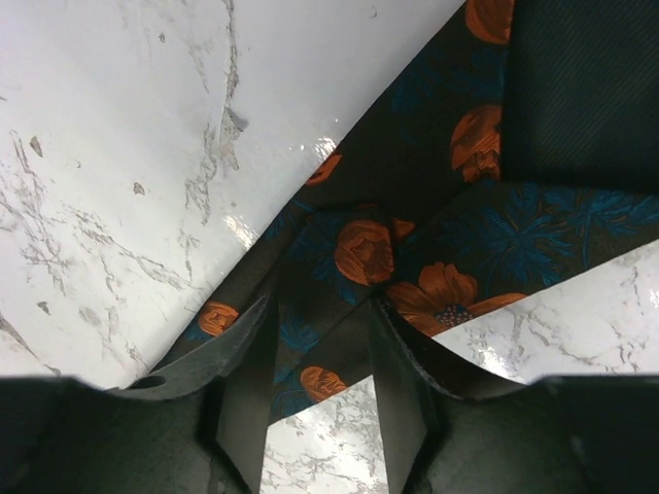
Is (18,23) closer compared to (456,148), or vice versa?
(456,148)

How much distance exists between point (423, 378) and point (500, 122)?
7.2 cm

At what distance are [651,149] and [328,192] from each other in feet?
0.287

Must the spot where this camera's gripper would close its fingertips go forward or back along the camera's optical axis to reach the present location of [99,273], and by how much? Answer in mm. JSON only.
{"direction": "forward", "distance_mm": 43}

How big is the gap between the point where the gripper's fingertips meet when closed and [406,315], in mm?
31

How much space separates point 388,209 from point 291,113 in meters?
0.043

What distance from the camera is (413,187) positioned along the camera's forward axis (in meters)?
0.123

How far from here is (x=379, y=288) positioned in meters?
0.141

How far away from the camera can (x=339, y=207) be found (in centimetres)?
13.4

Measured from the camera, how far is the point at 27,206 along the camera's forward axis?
7.20 inches

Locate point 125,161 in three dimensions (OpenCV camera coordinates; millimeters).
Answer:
(-78, -33, 153)

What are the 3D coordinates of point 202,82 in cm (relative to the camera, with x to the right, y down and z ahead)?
(-4.0, -5.3, 12.8)

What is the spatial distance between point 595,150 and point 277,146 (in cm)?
9.1

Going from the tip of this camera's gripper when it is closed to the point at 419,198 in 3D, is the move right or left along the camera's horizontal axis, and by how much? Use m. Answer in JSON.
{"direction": "right", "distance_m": 0.030}

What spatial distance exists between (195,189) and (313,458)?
16.0cm

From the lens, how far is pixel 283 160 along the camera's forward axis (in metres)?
0.134

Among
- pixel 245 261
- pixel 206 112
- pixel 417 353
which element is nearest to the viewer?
pixel 417 353

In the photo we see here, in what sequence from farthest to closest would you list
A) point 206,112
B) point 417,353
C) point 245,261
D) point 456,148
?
point 245,261
point 206,112
point 456,148
point 417,353

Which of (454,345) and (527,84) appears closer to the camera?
(527,84)

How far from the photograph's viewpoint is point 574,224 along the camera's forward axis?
110 mm

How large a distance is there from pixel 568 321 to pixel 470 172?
6.4 cm

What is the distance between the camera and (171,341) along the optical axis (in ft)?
0.667

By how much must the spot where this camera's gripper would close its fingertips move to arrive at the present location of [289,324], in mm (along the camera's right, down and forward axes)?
(-13, 10, 12)

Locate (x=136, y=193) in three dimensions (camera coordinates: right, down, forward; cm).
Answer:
(-7.6, -2.2, 16.0)

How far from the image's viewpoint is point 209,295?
0.582 feet

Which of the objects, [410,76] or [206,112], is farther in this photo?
[206,112]

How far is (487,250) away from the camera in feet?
0.399
